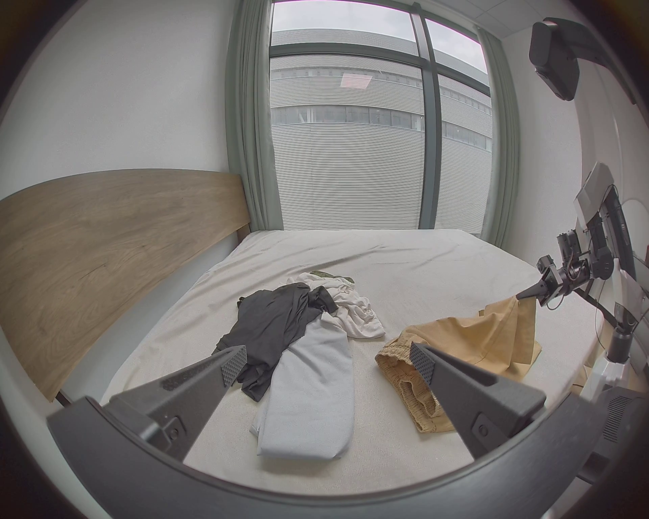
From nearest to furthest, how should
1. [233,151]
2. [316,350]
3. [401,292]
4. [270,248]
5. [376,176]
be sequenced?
1. [316,350]
2. [401,292]
3. [270,248]
4. [233,151]
5. [376,176]

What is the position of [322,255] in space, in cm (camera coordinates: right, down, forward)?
(-0.7, -2.0, 90.0)

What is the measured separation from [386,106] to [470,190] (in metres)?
1.151

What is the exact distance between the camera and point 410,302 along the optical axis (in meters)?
0.538

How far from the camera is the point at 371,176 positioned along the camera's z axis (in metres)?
1.415

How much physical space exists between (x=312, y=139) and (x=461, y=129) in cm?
144.6

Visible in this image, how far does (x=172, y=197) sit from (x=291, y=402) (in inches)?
31.28

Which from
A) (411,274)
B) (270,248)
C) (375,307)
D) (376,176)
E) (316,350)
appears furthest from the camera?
(376,176)

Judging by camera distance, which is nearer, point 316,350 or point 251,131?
point 316,350

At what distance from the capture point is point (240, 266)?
775mm

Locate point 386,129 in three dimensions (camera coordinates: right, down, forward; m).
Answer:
(0.547, -1.129, 1.256)

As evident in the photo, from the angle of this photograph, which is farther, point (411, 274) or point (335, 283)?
point (411, 274)

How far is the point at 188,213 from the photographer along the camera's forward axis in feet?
2.107

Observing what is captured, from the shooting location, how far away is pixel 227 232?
98.8 centimetres

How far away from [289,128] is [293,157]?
251 millimetres

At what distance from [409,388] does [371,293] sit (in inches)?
14.08

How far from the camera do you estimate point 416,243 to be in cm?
106.3

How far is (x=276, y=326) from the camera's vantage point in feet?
1.297

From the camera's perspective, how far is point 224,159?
3.552 feet

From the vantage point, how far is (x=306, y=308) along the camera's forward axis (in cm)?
46.7

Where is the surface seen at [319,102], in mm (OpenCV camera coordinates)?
(-34, -1303, 1152)

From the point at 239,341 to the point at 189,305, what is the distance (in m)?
0.316
